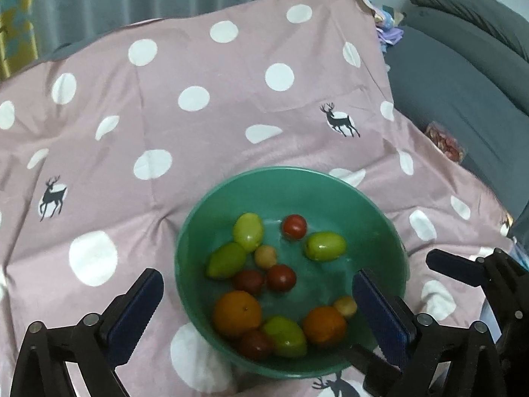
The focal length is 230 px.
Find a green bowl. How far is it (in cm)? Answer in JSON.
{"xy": [274, 193], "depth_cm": 26.6}
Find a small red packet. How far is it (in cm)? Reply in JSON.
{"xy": [435, 132], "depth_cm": 43.4}
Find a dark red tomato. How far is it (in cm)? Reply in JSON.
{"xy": [295, 225], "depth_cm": 27.0}
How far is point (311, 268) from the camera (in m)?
0.257
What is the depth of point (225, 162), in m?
0.357
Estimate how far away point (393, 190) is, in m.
0.373
